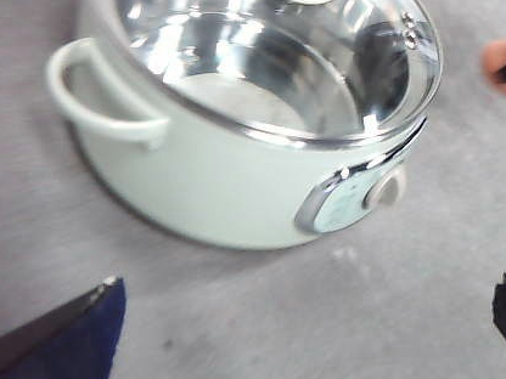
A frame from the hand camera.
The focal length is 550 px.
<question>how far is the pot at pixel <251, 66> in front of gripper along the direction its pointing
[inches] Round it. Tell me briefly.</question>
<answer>Estimated 15 inches.</answer>
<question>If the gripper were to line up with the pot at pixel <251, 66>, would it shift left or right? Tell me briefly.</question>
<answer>Left, no doubt.</answer>
